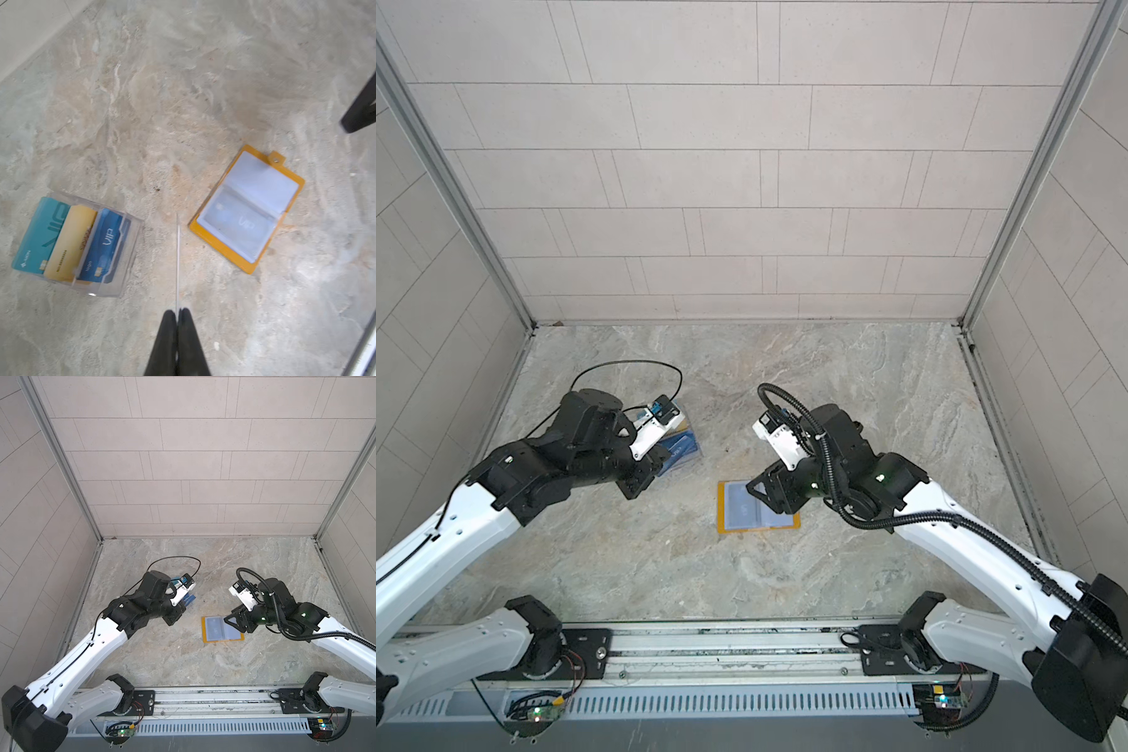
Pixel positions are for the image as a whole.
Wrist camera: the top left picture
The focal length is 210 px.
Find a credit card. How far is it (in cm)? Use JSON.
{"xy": [239, 224], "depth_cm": 30.2}
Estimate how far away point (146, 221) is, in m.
0.325
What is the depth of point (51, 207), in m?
0.271
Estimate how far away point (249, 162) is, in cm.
32.9
